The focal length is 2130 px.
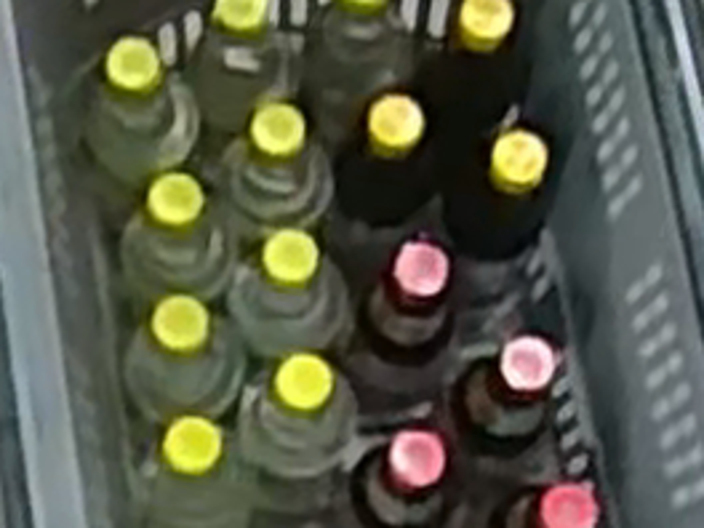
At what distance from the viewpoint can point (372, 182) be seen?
133.9 centimetres

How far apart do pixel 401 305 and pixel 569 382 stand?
11.1cm

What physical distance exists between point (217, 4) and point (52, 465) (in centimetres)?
28.3

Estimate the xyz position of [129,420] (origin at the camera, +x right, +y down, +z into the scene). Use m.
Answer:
(-0.130, 0.091, 1.250)

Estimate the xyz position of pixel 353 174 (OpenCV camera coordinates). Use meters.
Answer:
(0.001, -0.055, 1.322)

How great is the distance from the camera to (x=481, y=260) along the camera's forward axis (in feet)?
4.34

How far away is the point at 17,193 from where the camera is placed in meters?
1.09

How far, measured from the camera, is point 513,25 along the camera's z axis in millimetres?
1197

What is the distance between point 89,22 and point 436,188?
0.26 meters

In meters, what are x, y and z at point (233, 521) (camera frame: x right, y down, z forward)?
(-0.073, 0.157, 1.306)

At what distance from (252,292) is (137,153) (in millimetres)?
121

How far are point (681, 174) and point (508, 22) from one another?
0.488 feet

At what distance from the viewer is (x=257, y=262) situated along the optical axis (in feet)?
3.77

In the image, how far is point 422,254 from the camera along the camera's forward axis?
119.3 cm

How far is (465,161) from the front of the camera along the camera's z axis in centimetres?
131.0

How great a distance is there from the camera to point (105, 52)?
116.2cm

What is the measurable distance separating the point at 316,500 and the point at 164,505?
0.11 meters

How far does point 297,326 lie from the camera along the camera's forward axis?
120.2cm
